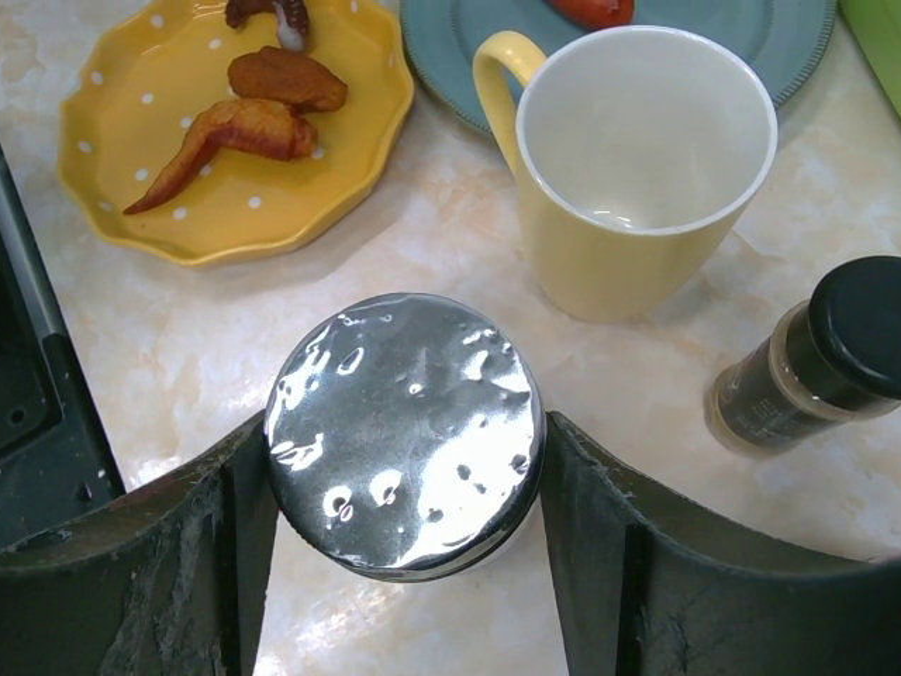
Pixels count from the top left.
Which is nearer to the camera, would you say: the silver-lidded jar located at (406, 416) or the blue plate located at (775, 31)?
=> The silver-lidded jar
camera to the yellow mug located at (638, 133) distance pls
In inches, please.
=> About 9.4in
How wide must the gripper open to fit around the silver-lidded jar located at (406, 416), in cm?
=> About 5.6cm
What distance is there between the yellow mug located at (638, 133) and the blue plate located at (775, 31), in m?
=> About 0.135m
